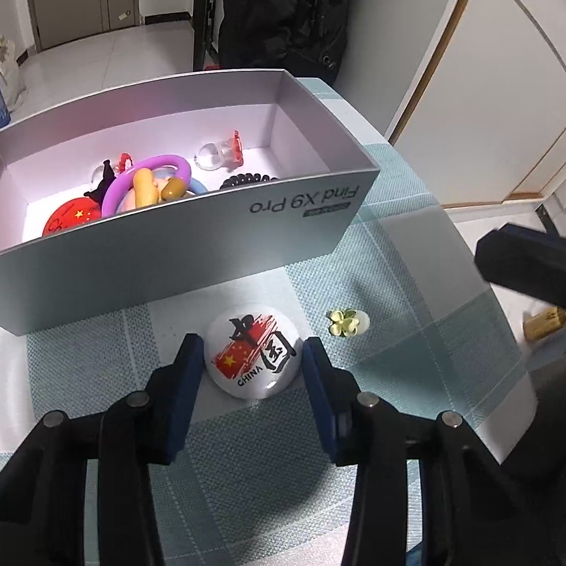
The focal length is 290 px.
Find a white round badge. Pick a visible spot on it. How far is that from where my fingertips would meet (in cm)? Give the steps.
Where the fingertips would meet: pixel (250, 349), depth: about 13.1 cm
White round badge: pixel (252, 345), depth: about 11.9 cm
Ahead = object depth - fingertip depth = 11.9 - 13.1 = -1.2 cm
Right of the fingertips: about 0.1 cm
Down from the fingertips: about -0.5 cm
Total distance = sqrt(ahead^2 + right^2 + down^2) = sqrt((-1.2)^2 + 0.1^2 + (-0.5)^2) = 1.3 cm
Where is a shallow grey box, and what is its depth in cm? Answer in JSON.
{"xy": [30, 283], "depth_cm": 8.5}
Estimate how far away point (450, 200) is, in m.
0.636
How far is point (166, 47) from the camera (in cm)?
124.0
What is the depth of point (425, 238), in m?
0.171
